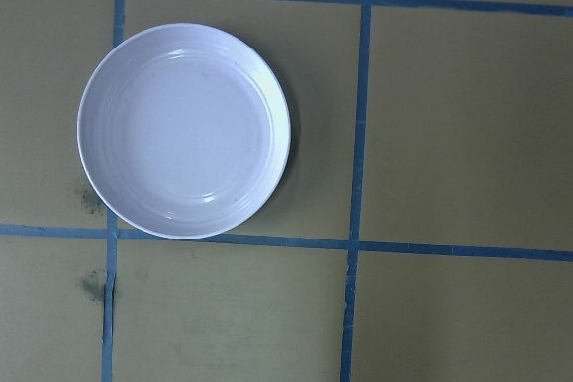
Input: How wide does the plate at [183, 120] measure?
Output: ~0.198 meters
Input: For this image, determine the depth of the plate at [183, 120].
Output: ~0.446 meters
